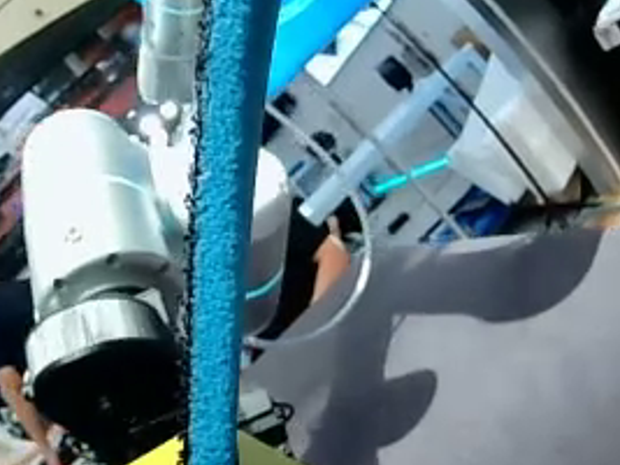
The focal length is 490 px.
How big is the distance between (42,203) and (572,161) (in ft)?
6.590

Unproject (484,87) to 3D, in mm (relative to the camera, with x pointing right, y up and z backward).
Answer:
(840, 672, -2151)

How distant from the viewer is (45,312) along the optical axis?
0.250m

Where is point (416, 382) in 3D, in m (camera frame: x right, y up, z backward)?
(0.112, -0.149, -0.476)

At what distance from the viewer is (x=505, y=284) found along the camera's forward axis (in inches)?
19.29

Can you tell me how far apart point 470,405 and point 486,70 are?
235.3cm

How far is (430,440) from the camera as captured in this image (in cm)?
37.9

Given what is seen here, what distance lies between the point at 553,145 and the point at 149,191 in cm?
186.6

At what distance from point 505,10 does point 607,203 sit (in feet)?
2.805

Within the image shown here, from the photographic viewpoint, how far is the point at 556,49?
5.188ft

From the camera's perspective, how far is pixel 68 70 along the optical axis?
5.678 m

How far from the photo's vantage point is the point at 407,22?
3155 mm

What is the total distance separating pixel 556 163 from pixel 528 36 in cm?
53.1

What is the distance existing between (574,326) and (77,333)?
0.352m

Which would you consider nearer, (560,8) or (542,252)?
(542,252)

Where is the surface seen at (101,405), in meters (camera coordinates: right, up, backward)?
(-0.090, -0.077, -0.193)

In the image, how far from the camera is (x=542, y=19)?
61.32 inches

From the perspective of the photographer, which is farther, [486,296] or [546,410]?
[486,296]

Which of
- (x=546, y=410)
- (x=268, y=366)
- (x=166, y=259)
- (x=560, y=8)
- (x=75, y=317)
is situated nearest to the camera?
(x=75, y=317)

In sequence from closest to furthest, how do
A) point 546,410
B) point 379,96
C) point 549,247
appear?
point 546,410 → point 549,247 → point 379,96

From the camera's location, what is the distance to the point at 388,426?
44.5 cm

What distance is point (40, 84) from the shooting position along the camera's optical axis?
554.5cm

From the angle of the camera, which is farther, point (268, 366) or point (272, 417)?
point (268, 366)
